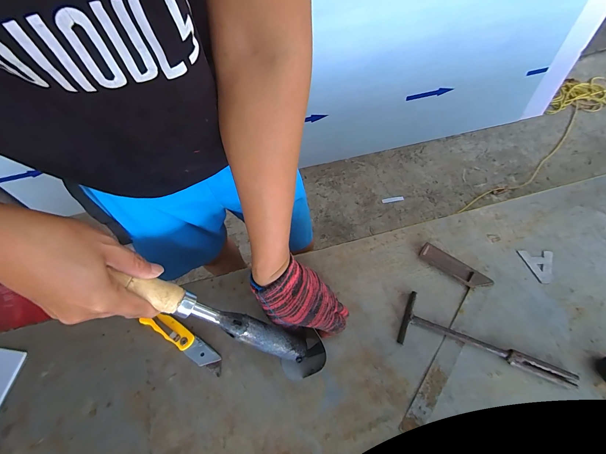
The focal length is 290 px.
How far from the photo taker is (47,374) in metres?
0.416

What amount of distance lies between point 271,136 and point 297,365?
12.11 inches

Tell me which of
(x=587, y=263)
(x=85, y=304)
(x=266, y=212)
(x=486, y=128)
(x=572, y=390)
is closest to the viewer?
(x=85, y=304)

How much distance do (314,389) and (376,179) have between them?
119.8 centimetres

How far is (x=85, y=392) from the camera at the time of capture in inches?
15.93

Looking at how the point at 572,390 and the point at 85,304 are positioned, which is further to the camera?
the point at 572,390

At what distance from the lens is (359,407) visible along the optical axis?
38.7 cm

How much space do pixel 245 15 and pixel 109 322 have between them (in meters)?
0.452

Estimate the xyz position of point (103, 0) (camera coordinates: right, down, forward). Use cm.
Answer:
(-10.8, -12.3, 15.9)

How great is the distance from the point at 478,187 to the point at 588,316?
1.131 m

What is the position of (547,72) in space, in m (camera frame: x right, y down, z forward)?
(1.112, -0.703, 1.337)

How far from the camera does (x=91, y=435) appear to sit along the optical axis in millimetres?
382

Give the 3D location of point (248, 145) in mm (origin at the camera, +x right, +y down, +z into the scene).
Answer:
(-53, -79, 282)

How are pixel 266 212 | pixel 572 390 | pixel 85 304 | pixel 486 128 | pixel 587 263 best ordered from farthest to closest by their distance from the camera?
pixel 486 128, pixel 587 263, pixel 572 390, pixel 266 212, pixel 85 304

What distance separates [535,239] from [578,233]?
0.258ft

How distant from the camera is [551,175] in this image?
143.7 centimetres

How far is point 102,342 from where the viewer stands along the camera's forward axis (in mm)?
434

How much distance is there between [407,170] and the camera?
57.87 inches

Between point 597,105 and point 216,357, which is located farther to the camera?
point 597,105

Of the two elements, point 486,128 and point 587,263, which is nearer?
point 587,263

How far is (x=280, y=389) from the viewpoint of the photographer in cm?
40.0

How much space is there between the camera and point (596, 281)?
1.503 ft

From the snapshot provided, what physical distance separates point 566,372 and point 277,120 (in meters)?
0.492
